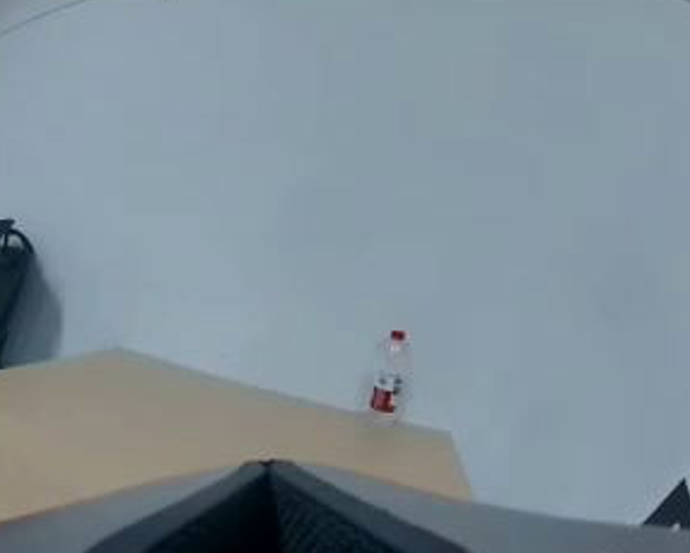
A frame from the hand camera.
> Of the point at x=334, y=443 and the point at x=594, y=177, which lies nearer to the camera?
the point at x=334, y=443
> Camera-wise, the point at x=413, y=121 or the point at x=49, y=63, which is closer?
the point at x=413, y=121
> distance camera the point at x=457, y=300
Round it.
93 cm
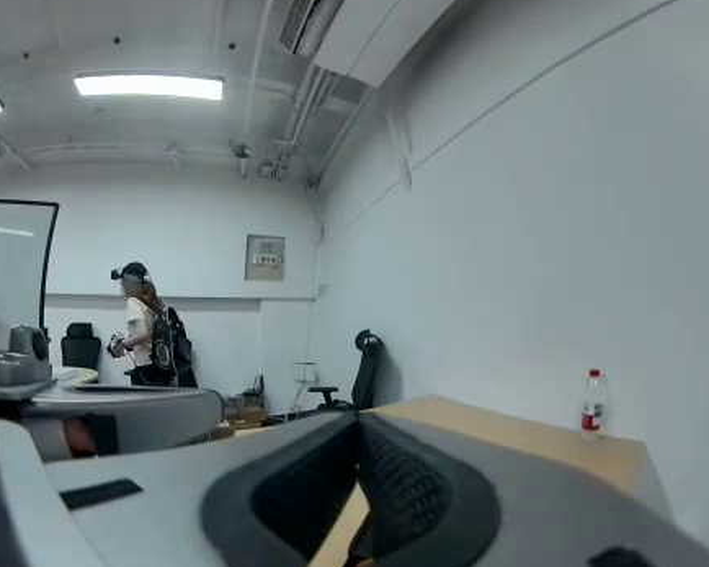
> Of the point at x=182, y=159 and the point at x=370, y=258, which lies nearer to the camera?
the point at x=370, y=258
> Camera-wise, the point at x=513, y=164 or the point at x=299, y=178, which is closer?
the point at x=513, y=164
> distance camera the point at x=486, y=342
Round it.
103 cm
